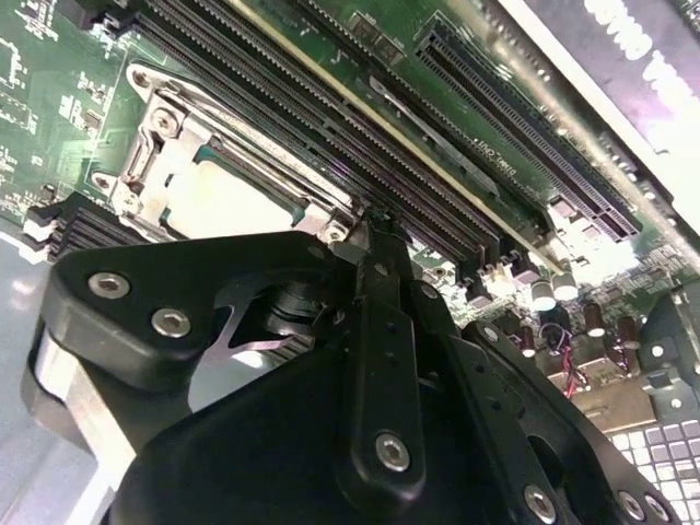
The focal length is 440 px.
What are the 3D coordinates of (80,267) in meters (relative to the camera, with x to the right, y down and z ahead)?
(-0.044, 0.001, 0.071)

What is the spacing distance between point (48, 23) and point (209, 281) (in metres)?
0.109

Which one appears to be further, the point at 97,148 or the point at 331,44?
the point at 97,148

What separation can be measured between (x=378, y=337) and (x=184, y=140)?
10.0 cm

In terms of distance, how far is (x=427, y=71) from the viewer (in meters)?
0.119

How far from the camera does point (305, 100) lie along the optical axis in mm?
130

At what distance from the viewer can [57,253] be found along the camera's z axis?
194 millimetres

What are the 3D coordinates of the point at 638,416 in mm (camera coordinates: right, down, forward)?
(111, 59, 163)

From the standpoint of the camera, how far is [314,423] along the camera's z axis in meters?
0.069

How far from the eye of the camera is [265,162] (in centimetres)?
14.7

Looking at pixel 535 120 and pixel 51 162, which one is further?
pixel 51 162

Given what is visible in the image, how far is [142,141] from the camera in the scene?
14.7 cm

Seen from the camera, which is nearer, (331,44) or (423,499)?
(423,499)

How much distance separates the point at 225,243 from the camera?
0.098 meters

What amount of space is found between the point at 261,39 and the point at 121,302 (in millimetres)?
85

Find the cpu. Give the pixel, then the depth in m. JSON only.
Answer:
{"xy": [235, 201], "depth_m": 0.157}

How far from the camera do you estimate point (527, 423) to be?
95mm

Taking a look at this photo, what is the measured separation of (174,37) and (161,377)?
10.1cm
